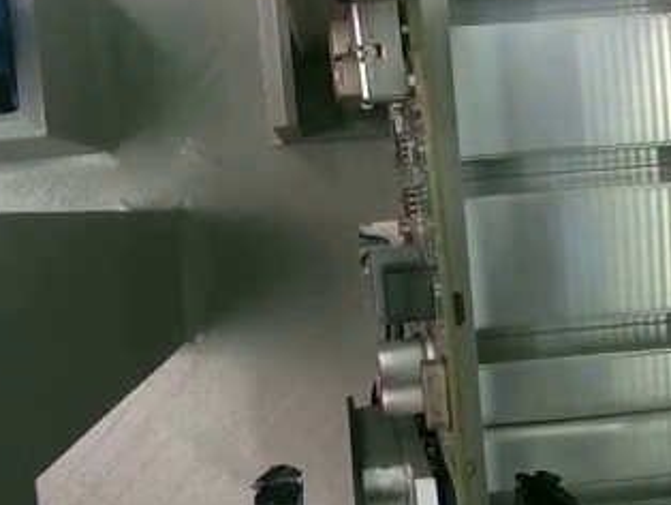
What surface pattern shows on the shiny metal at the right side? Fine parallel lines and ridges
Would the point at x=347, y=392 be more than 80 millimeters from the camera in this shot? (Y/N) Y
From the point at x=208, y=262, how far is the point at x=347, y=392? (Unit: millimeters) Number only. 44
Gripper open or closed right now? It looks open, with a wide gap between the two dark tips at the bottom edge.
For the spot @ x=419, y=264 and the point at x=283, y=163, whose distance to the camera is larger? point at x=283, y=163
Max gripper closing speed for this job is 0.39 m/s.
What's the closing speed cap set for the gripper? The gripper closing speed is capped at 0.39 m/s.
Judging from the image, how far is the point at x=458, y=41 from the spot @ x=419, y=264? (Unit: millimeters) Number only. 92
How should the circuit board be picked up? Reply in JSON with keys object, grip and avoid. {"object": "circuit board", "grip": "light hold on the bare board edges", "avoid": "squeezing the mounted components"}
